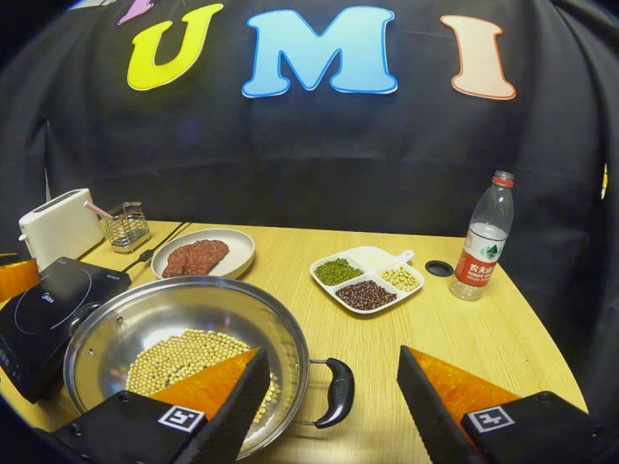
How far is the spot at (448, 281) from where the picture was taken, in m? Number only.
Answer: 0.424
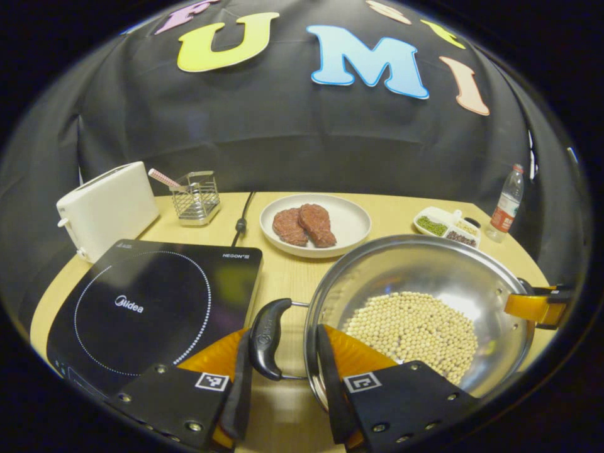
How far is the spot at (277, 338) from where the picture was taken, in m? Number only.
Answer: 0.120
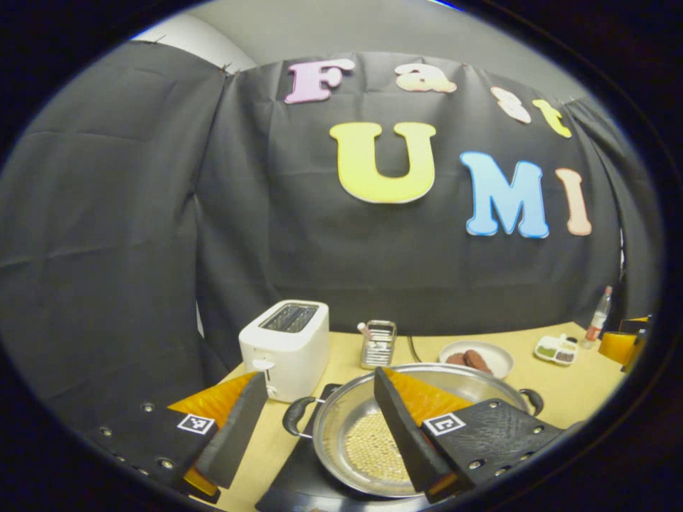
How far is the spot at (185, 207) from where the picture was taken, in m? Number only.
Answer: 0.641
